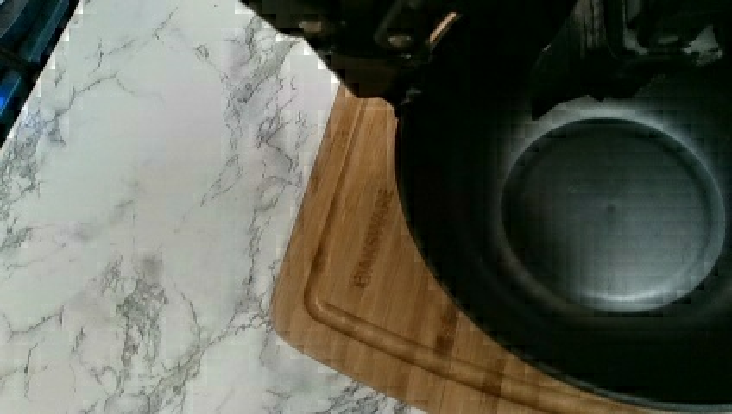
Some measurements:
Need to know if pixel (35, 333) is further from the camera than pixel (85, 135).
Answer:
no
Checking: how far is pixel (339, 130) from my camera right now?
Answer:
10.8 inches
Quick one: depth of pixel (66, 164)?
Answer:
12.9 inches
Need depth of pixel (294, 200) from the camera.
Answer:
11.3 inches
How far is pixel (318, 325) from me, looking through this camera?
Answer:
9.4 inches
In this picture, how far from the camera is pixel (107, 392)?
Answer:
10.5 inches
